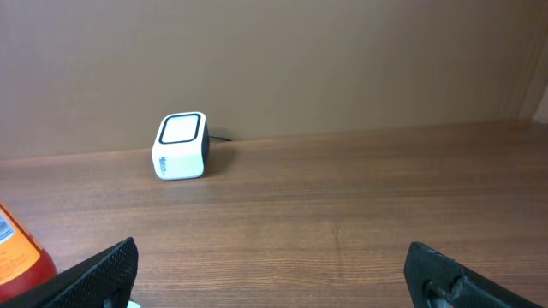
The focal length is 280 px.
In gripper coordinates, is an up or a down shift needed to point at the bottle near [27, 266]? Down.
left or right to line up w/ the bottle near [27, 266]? Left.
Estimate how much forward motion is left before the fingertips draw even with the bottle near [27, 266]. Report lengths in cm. Approximately 12.7 centimetres.
